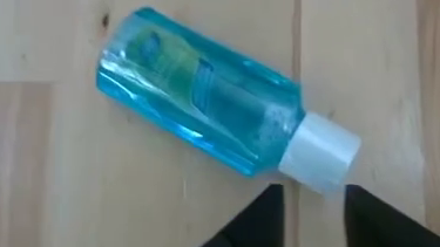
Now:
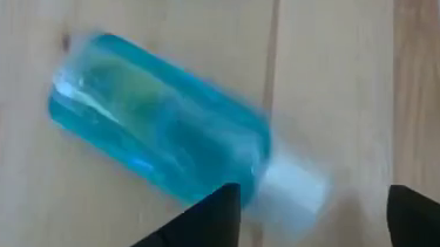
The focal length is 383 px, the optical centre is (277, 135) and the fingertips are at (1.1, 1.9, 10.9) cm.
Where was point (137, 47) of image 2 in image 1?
[172, 21]
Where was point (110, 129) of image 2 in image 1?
[154, 95]
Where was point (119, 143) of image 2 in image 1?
[162, 108]
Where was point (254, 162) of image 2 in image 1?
[286, 118]
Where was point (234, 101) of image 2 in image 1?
[264, 64]
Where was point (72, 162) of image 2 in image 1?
[120, 130]
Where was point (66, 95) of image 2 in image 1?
[112, 66]
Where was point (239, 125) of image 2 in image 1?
[272, 86]
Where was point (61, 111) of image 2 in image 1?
[108, 84]
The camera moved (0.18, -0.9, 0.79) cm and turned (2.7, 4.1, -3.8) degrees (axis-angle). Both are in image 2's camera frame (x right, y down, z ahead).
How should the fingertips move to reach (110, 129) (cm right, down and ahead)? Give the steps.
Same point in image 1: (154, 95)
Lens distortion: small
With the camera's turn undone = (154, 95) rotated by (-2.7, -4.1, 3.8) degrees = (126, 103)
Disparity in y = 103 - 129 = -26 px
Pixels from centre = 103 - 135 = -32 px
Depth = (focal length * move down - pixels from centre * move ahead) / disparity = (383 * (-0.9) - (-32) * 0.79) / (-26) = (-344.7 - (-25.28)) / (-26) = -319.42 / (-26) = 12.3 cm
Right of the camera = (x - centre x) * depth / focal length = (110 - 277) * 12.3 / 383 = -5.4 cm
Down from the camera = (y - centre y) * depth / focal length = (129 - 135) * 12.3 / 383 = -0.2 cm
From the fingertips = (right, down, depth) - fingertips = (-5.4, -0.2, 12.3) - (1.1, 1.9, 10.9) = (-6.5, -2.1, 1.4) cm
Between the fingers? no
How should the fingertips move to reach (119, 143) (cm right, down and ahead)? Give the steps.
Same point in image 1: (162, 108)
Lens distortion: small
With the camera's turn undone = (162, 108) rotated by (-2.7, -4.1, 3.8) degrees = (133, 117)
Disparity in y = 117 - 143 = -26 px
Pixels from centre = 117 - 135 = -18 px
Depth = (focal length * move down - pixels from centre * move ahead) / disparity = (383 * (-0.9) - (-18) * 0.79) / (-26) = (-344.7 - (-14.22)) / (-26) = -330.48 / (-26) = 12.7 cm
Right of the camera = (x - centre x) * depth / focal length = (119 - 277) * 12.7 / 383 = -5.2 cm
Down from the camera = (y - centre y) * depth / focal length = (143 - 135) * 12.7 / 383 = 0.3 cm
From the fingertips = (right, down, depth) - fingertips = (-5.2, 0.3, 12.7) - (1.1, 1.9, 10.9) = (-6.3, -1.6, 1.8) cm
Between the fingers? no
